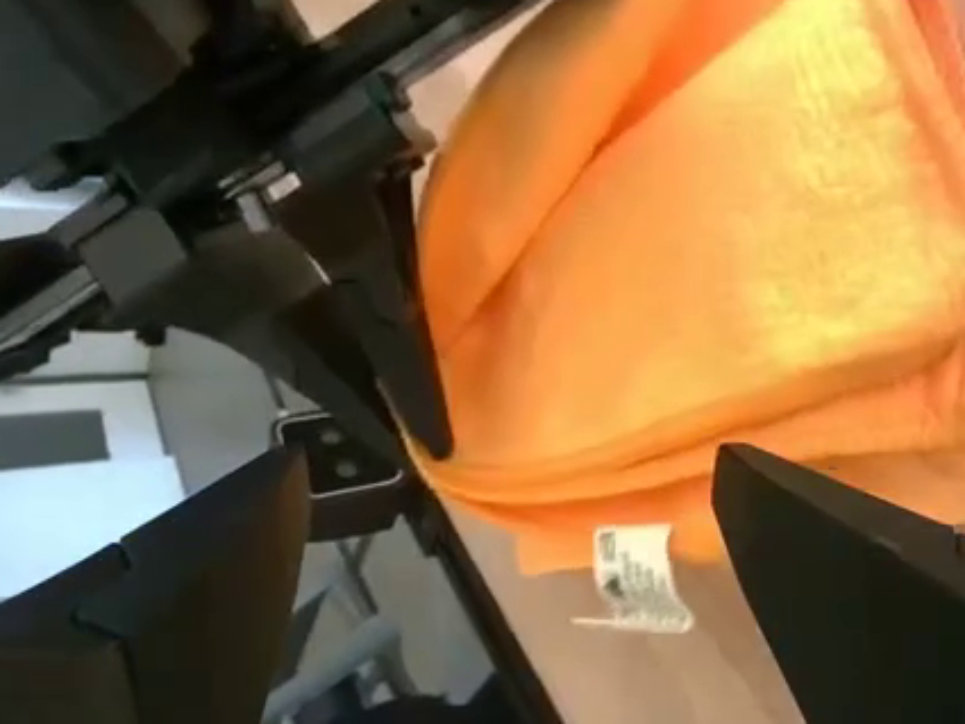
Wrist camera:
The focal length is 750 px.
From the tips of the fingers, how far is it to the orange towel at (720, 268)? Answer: 5.7 centimetres
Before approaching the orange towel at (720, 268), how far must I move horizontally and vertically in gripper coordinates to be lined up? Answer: Right: 3.7 centimetres, up: 2.2 centimetres
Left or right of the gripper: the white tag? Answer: Right
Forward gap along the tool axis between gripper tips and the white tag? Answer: 2.0 centimetres
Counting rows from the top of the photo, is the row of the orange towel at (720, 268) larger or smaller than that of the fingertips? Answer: Smaller
